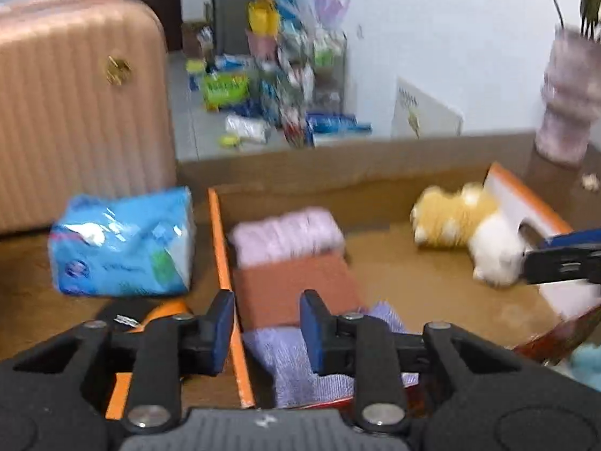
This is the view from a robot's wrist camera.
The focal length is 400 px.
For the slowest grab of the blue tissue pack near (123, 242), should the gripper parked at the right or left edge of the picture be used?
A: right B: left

A

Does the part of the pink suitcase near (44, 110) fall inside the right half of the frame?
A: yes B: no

B

